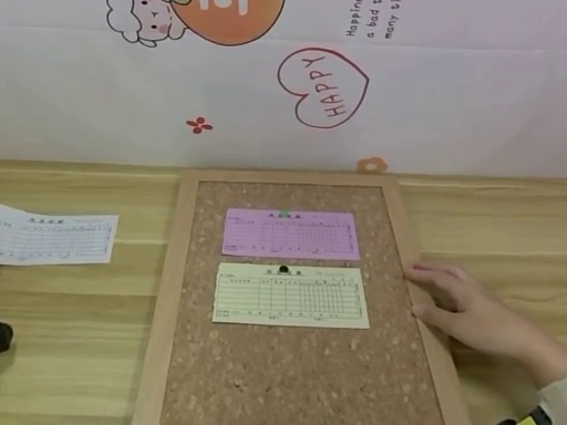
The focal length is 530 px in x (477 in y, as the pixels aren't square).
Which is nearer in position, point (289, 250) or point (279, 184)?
point (289, 250)

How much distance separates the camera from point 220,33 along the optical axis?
0.567 metres

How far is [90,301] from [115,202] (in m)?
0.166

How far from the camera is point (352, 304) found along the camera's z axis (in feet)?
1.925

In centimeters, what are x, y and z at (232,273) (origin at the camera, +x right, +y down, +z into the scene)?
(-5.8, 7.6, 60.5)

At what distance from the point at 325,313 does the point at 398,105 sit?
0.304 m

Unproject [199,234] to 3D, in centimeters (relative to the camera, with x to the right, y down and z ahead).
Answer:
(-10.2, 2.9, 64.4)

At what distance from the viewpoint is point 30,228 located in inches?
25.27

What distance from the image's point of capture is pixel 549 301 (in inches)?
24.69

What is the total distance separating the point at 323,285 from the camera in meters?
0.603

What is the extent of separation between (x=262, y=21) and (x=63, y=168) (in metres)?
0.385

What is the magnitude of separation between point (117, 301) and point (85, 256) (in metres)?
0.083

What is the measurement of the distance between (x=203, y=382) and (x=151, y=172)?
1.157ft

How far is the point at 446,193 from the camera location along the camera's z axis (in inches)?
29.13

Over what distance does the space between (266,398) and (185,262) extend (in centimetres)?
19.1

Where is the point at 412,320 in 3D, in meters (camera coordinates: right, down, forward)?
(0.136, 0.126, 0.578)

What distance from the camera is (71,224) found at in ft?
2.159

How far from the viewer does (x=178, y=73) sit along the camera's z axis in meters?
0.617

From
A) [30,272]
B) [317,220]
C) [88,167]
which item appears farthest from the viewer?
[88,167]

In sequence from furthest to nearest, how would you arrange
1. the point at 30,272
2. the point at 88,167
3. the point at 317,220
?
the point at 88,167, the point at 317,220, the point at 30,272

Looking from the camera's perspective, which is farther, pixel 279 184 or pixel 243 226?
pixel 279 184

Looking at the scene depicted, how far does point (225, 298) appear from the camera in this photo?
0.579m
